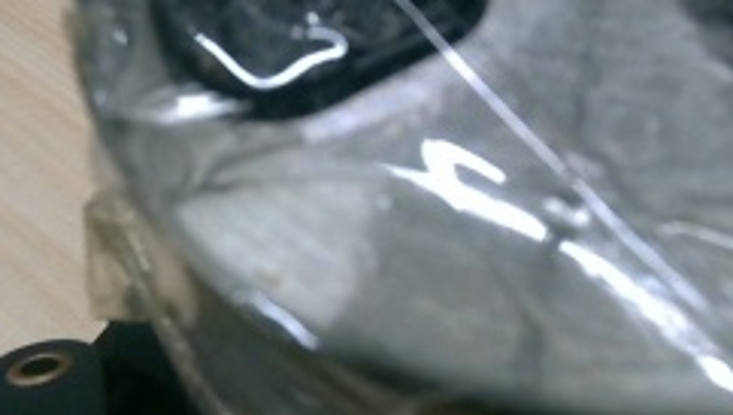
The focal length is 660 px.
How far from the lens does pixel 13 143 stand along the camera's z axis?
166 mm

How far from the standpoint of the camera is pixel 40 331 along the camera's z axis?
0.458 feet

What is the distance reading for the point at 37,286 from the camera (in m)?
0.14

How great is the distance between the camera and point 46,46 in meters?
0.18

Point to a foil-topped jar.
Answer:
(555, 207)

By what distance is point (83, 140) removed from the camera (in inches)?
6.52
